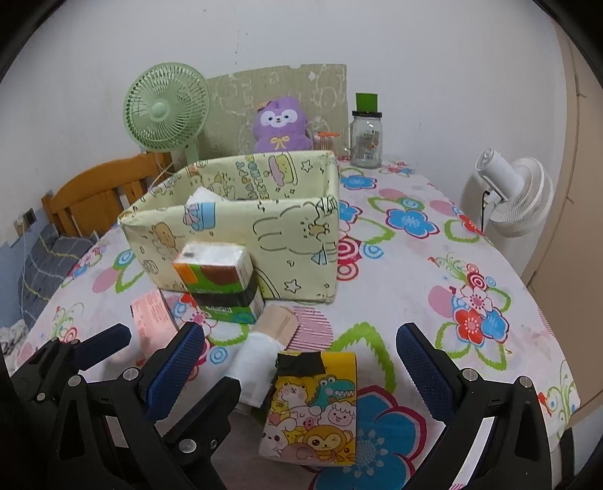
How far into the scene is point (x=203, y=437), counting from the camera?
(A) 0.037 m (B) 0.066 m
B
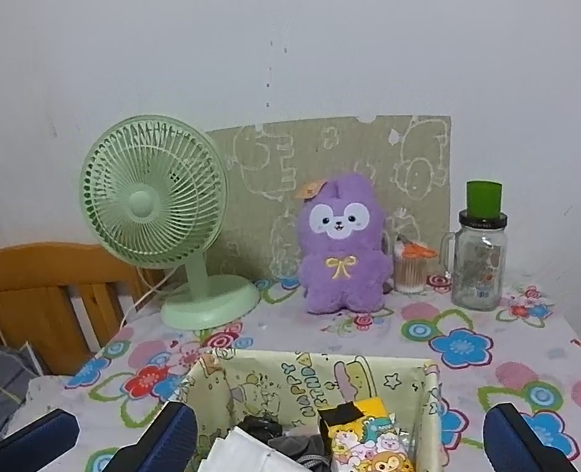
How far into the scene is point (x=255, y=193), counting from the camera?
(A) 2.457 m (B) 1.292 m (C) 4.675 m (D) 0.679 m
D
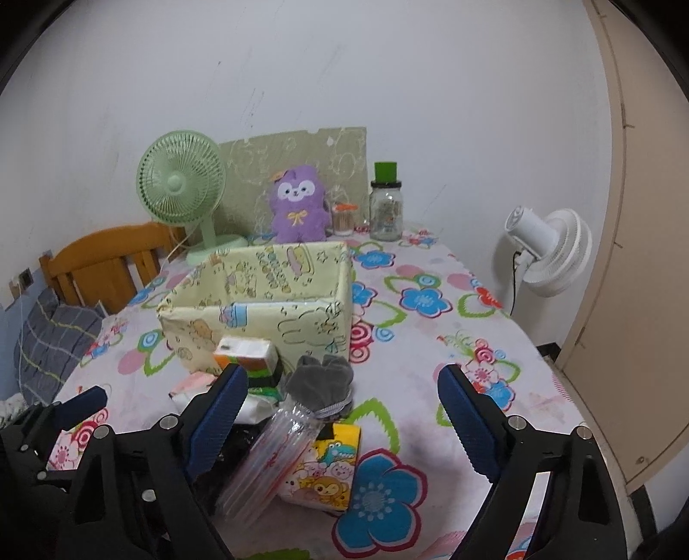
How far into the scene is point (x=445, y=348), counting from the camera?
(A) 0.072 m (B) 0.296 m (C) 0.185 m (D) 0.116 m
B
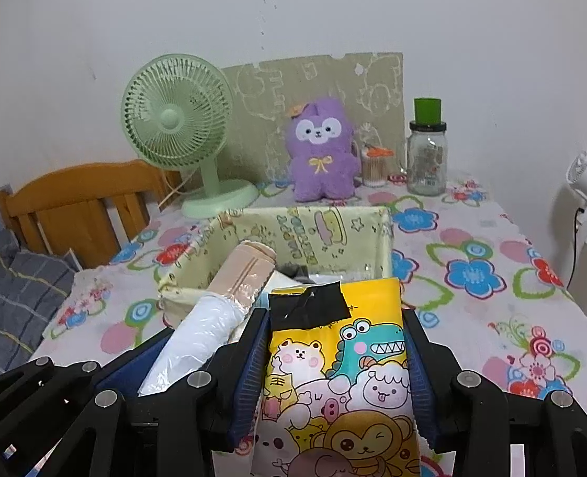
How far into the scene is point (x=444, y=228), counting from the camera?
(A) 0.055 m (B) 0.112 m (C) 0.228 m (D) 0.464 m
D
